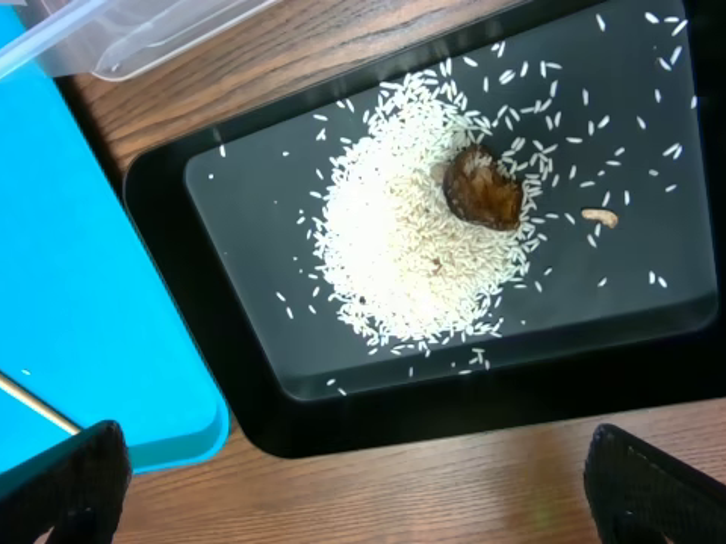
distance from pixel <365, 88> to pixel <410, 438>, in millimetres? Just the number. 186
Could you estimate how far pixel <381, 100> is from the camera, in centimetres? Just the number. 23.4
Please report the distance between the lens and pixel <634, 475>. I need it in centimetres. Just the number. 8.0
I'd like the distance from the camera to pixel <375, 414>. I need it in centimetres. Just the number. 29.4
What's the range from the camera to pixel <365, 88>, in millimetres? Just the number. 233
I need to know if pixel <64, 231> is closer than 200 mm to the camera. no
